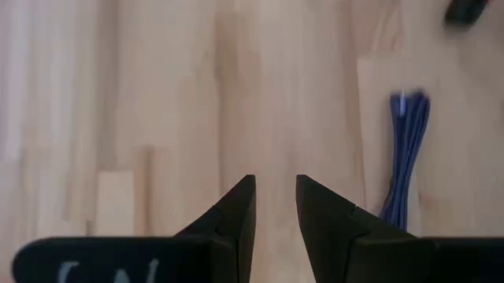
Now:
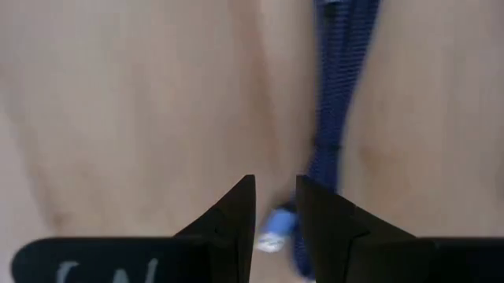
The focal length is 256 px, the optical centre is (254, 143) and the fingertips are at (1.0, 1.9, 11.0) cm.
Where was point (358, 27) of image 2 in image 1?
[418, 123]
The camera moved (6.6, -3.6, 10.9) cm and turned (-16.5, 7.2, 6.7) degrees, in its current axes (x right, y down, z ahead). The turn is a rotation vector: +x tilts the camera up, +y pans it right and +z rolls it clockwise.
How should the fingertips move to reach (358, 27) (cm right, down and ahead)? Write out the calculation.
Match in image 1: (418, 123)
Lens distortion: too large to triangulate
Estimated depth ≈ 12.0 cm
Right of the camera = (x − centre x) × depth / focal length = (358 − 254) × 12.0 / 256 = 4.9 cm
Down from the camera = (y − centre y) × depth / focal length = (27 − 143) × 12.0 / 256 = -5.4 cm
From the fingertips = (right, down, depth) − fingertips = (4.9, -5.4, 12.0) − (1.0, 1.9, 11.0) = (3.9, -7.3, 1.0) cm
Between the fingers? no
